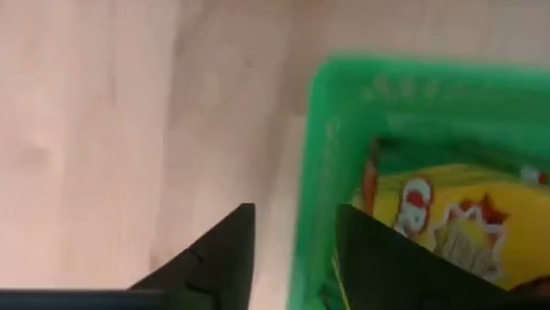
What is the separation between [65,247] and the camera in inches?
6.75

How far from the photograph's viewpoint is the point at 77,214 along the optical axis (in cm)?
16.8

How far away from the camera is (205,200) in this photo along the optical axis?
160mm

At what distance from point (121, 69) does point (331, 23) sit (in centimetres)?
8.9

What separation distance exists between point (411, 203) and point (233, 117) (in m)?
0.077

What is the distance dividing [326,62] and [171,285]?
0.357 feet

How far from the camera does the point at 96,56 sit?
154 millimetres

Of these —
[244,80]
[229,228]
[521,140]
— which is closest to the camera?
[229,228]

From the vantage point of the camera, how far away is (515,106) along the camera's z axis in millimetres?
122

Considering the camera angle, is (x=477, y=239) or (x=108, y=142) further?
(x=108, y=142)

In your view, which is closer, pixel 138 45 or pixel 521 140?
pixel 521 140

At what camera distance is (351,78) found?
0.132 meters

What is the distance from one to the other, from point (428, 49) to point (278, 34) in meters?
0.058

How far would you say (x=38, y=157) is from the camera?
0.540ft

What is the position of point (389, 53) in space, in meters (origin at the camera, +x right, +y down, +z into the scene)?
(0.044, -0.039, 0.141)

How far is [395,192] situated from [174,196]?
0.094 meters

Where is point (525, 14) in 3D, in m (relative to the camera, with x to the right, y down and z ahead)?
(0.092, -0.051, 0.134)

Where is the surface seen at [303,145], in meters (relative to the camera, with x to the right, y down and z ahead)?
(0.012, -0.004, 0.151)

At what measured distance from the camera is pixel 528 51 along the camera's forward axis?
136 millimetres

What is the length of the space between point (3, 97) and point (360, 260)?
6.67 inches

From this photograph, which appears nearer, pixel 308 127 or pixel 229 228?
pixel 229 228

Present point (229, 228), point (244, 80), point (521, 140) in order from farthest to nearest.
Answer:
1. point (244, 80)
2. point (521, 140)
3. point (229, 228)

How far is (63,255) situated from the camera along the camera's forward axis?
0.172 metres
